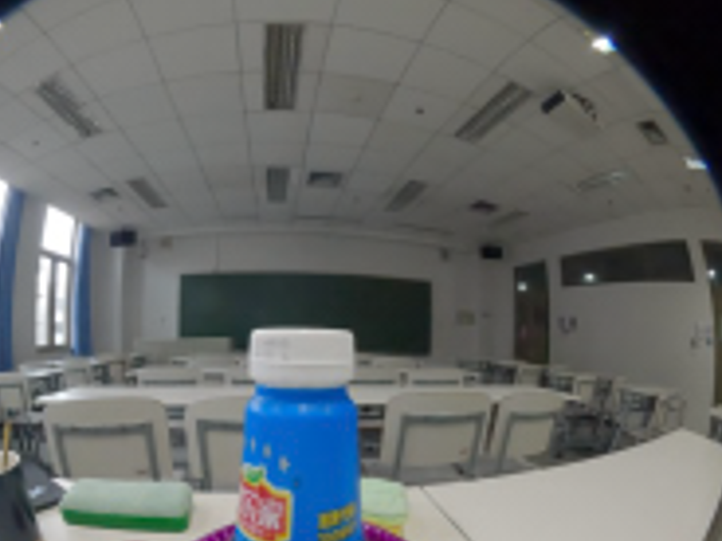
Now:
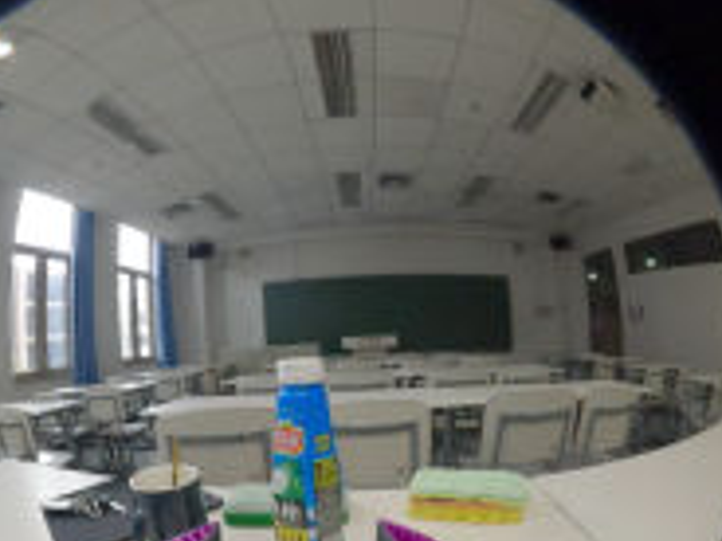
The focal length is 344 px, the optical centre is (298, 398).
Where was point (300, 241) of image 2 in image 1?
[222, 234]
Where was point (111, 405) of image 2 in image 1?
[18, 393]
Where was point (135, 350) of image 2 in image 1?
[50, 338]
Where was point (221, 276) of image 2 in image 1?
[141, 265]
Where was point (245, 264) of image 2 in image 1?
[165, 254]
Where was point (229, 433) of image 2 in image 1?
[113, 424]
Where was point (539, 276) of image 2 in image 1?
[464, 283]
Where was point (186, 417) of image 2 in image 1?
[73, 406]
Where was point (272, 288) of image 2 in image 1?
[190, 280]
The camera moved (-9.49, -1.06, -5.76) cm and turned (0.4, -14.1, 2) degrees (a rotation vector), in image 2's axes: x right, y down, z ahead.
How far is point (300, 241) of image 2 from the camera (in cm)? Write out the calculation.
Same point in image 1: (222, 234)
Lens distortion: too large to triangulate
Depth by eye ≈ 603.0 cm
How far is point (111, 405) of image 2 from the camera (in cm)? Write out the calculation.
Same point in image 1: (18, 393)
Lens distortion: too large to triangulate
Depth by eye ≈ 251.3 cm
